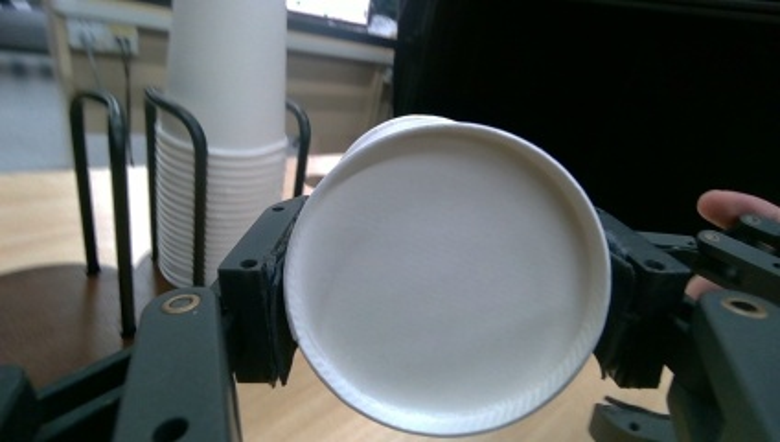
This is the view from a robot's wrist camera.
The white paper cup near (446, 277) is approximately 6.1 centimetres in width.
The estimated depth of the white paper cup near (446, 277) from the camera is 7.9 centimetres.
